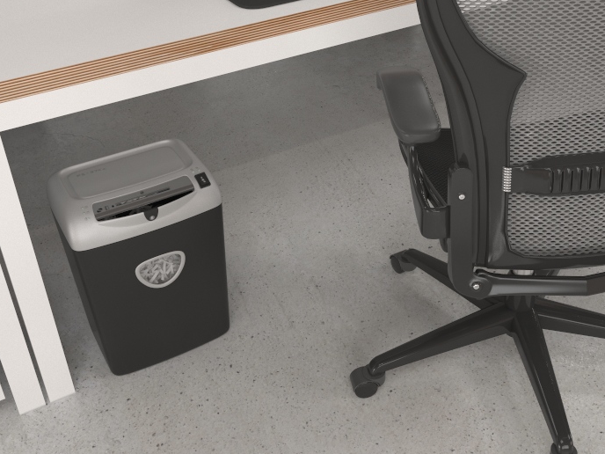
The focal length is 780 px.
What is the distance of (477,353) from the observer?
6.07ft

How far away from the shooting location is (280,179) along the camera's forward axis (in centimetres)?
254

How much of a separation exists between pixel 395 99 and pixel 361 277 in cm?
75

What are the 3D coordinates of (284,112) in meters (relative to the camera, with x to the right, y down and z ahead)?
(-0.07, -0.44, 2.94)

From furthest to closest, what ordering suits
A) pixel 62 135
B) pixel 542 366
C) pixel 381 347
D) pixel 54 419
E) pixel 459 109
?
pixel 62 135 > pixel 381 347 > pixel 54 419 > pixel 542 366 > pixel 459 109

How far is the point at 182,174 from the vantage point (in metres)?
1.70

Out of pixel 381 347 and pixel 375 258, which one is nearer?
pixel 381 347

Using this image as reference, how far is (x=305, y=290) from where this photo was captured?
6.80 ft

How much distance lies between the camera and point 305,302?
2.04 meters

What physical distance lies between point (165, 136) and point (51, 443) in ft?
4.46

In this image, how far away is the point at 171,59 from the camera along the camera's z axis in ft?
5.01

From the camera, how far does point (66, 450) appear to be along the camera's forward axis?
1696mm

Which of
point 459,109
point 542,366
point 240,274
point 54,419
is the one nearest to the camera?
point 459,109

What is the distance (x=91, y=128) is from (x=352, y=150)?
3.26ft

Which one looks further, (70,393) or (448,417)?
(70,393)

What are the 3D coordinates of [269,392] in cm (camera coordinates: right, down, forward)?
(-7, 37, 179)

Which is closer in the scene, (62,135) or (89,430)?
(89,430)

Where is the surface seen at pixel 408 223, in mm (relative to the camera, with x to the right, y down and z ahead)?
(314, -12, 2299)

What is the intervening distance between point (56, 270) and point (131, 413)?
24.1 inches

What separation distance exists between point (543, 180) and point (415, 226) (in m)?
0.99

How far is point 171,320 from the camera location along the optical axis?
182 centimetres

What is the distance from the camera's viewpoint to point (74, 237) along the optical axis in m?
1.60

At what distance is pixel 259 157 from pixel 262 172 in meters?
0.10
